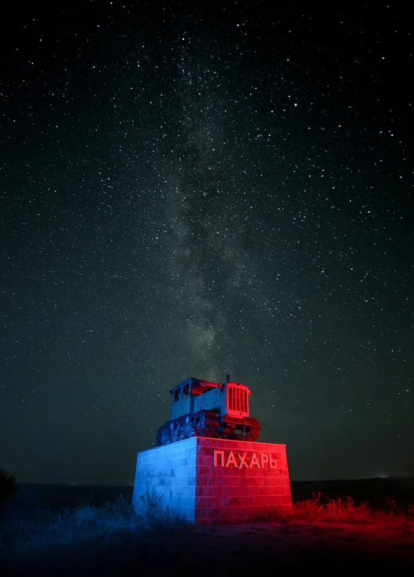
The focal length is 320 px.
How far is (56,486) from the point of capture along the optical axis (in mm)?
77940

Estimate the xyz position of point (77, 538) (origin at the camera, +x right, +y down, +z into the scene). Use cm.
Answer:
(-373, 742, 892)

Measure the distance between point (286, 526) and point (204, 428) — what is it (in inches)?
237

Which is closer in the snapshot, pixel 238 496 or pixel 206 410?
pixel 238 496

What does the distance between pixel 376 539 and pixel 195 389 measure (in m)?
13.1

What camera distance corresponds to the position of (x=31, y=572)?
220 inches

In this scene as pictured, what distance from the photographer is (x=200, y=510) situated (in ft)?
39.2

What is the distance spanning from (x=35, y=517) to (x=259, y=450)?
19.4 metres

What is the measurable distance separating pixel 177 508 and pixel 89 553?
23.2ft

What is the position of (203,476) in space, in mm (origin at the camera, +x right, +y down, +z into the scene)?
(-162, 7909, 12658)

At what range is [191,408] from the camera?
19082 mm

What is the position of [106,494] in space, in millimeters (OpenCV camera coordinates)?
(-18720, 39529, 57732)

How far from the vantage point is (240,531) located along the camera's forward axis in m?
10.1

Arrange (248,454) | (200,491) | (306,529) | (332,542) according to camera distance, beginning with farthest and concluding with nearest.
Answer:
(248,454)
(200,491)
(306,529)
(332,542)

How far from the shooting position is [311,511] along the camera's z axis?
13875 millimetres

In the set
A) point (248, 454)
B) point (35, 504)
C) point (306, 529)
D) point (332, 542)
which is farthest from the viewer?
point (35, 504)

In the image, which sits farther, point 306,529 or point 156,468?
point 156,468

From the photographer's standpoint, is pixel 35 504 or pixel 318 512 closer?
pixel 318 512

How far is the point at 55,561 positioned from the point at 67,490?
73.1 metres

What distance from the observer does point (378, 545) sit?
740 centimetres

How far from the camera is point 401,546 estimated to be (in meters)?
7.09

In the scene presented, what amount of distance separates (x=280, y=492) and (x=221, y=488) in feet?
13.2

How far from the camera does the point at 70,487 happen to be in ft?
241
